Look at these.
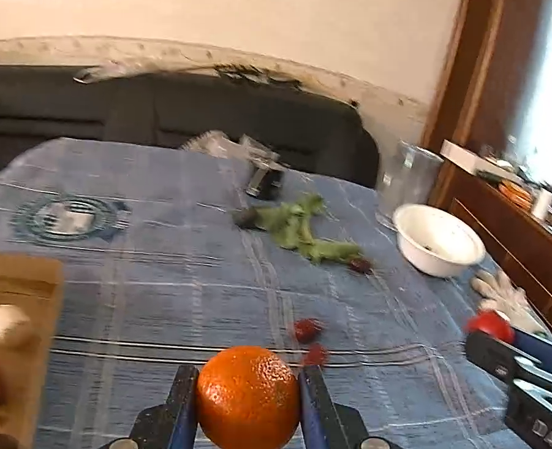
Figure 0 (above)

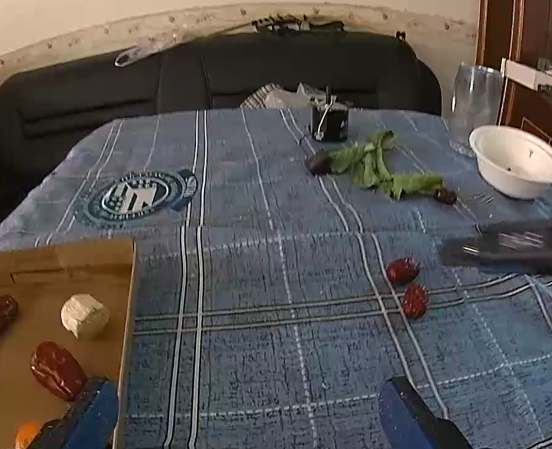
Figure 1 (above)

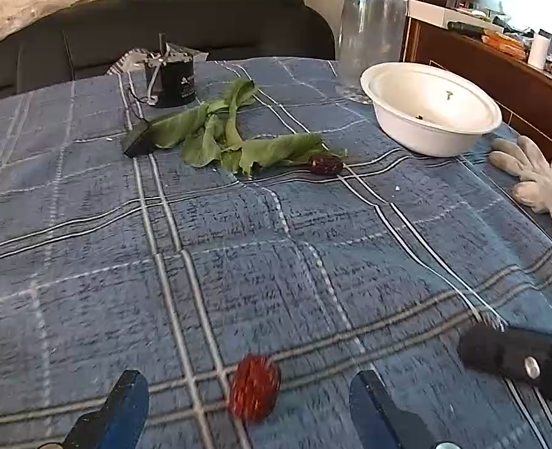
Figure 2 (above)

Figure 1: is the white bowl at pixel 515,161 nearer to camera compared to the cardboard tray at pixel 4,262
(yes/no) No.
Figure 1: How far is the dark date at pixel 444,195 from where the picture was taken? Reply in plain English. The depth of the dark date at pixel 444,195 is 0.42 m.
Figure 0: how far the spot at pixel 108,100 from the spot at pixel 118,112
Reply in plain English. Straight-line distance, the spot at pixel 108,100 to the spot at pixel 118,112: 0.07 m.
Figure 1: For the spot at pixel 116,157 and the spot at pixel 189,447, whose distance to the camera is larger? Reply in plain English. Of the spot at pixel 116,157 and the spot at pixel 189,447, the more distant from the viewpoint is the spot at pixel 116,157.
